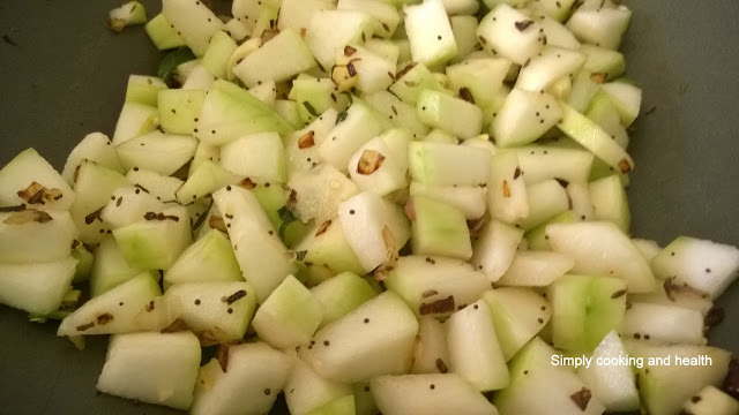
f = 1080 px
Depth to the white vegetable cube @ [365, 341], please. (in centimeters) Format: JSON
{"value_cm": 23.1}
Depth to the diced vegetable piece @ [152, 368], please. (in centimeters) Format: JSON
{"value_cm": 22.8}
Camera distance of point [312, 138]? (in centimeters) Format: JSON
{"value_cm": 26.7}
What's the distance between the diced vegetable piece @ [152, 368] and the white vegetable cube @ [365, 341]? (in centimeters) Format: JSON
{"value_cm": 4.5}
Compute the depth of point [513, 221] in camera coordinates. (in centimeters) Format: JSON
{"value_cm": 25.5}
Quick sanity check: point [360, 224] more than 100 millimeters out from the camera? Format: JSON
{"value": true}
